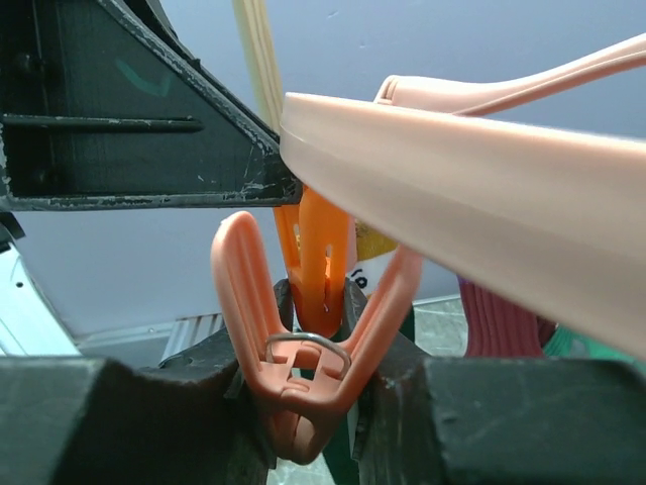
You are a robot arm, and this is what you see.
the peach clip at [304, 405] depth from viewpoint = 0.080 m.
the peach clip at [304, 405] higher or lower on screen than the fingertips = Lower.
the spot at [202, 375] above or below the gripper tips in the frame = Below.
